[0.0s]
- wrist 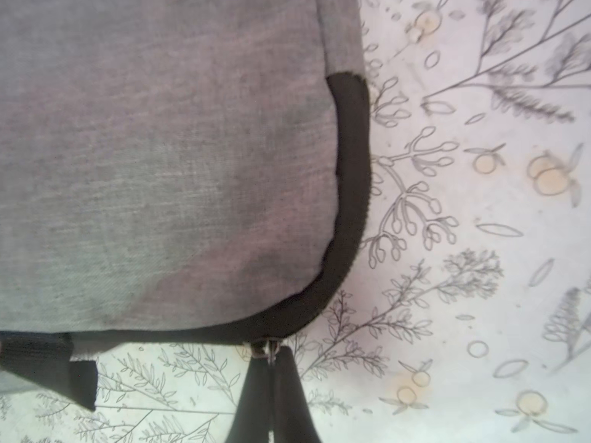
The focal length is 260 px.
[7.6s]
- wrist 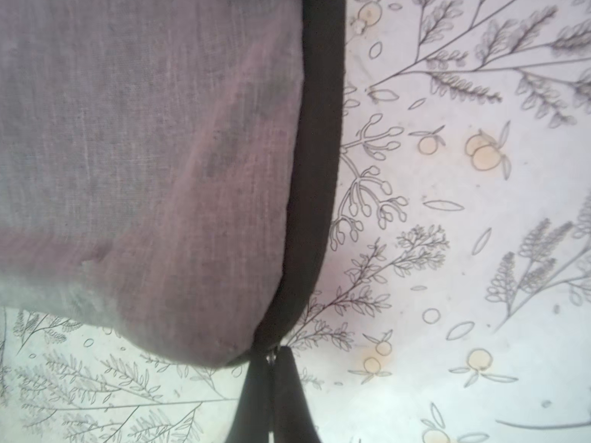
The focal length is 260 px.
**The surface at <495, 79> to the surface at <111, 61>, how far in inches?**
6.2

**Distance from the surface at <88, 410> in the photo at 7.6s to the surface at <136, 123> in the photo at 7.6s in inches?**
6.3

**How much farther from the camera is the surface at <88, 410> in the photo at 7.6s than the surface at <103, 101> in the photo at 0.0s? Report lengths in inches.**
1.8

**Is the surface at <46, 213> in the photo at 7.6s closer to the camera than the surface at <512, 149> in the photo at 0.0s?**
No.

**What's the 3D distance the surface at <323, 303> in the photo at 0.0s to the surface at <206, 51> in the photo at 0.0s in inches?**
4.1

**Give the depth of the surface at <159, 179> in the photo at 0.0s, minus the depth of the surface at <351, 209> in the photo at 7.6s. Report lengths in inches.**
-0.8

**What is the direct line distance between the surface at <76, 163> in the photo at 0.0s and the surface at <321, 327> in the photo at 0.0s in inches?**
4.8

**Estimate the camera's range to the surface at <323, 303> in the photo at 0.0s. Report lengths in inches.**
4.4

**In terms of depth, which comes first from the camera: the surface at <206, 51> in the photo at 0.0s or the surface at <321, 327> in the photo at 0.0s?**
surface at <206, 51> in the photo at 0.0s

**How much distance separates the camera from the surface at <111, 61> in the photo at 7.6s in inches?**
4.1

